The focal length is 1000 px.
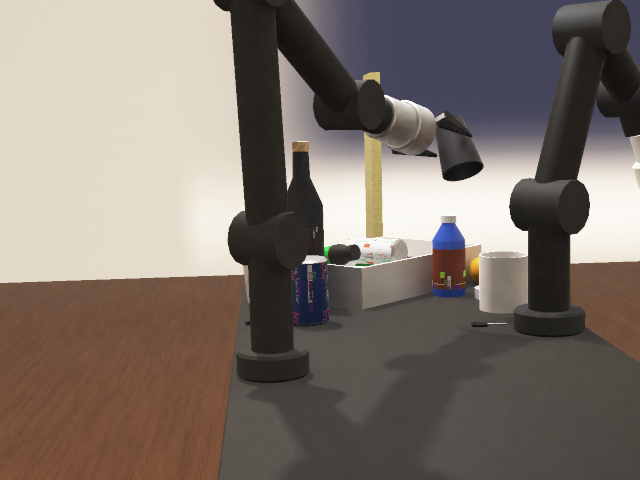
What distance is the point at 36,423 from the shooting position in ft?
10.97

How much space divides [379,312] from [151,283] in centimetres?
452.0

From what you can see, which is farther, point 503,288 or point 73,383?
point 73,383

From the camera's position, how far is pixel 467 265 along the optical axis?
79.91 inches

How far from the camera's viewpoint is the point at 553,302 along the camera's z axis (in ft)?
5.09

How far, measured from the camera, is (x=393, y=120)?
1.54 meters

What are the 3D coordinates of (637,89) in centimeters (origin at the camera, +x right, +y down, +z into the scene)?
(54.3, -25.7, 171.1)

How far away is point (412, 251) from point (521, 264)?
480 mm

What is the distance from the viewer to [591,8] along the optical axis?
1.56 m

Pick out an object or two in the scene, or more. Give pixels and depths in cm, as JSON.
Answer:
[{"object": "can", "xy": [310, 292], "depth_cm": 165.4}, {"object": "mug", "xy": [502, 281], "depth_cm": 171.9}]

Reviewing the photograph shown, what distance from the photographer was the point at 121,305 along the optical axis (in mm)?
5435

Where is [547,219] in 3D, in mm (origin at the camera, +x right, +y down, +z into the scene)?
(346, -31, 1523)

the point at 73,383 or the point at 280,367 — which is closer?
the point at 280,367

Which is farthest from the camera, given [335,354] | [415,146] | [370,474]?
[415,146]

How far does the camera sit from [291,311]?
1.34m

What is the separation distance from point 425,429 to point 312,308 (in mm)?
574

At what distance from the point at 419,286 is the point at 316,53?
66.8 cm

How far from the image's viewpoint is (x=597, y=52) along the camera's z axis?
1567 mm
